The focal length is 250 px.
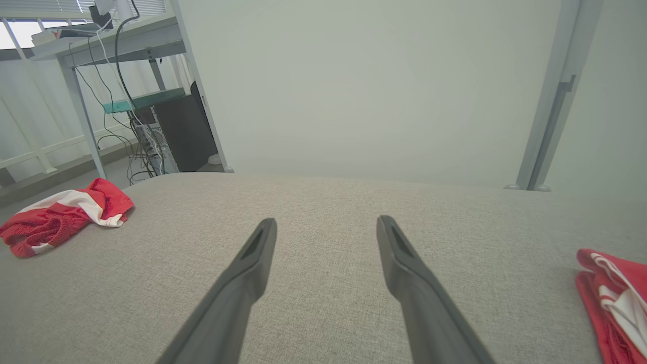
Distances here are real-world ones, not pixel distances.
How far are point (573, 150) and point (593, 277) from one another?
54.7 cm

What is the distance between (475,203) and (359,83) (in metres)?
0.449

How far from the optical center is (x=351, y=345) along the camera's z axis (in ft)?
0.639

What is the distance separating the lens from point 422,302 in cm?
6.9

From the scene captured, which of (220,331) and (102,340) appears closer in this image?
(220,331)

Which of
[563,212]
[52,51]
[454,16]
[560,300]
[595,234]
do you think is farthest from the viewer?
[52,51]

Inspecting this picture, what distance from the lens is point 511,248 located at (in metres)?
0.264

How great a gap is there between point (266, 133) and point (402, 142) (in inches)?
17.05

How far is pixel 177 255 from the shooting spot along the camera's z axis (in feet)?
1.015

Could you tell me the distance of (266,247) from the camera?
88 millimetres

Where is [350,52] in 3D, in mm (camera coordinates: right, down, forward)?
(68, -379, 623)

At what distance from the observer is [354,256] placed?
27.3 centimetres

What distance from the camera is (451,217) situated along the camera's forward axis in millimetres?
325

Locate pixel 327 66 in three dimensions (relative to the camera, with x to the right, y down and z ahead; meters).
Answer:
(0.010, -0.360, 0.658)

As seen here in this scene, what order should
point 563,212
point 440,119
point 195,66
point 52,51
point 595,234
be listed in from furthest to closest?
point 52,51
point 195,66
point 440,119
point 563,212
point 595,234

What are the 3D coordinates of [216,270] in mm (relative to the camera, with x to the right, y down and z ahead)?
(-120, 76, 279)

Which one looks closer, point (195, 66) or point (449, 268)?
point (449, 268)

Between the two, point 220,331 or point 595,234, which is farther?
point 595,234

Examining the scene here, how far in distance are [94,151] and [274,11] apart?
3.898ft

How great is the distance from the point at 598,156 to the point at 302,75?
2.492ft

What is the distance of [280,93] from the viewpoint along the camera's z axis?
0.737m

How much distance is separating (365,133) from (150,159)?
3.915 ft

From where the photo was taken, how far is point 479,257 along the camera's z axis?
10.09 inches
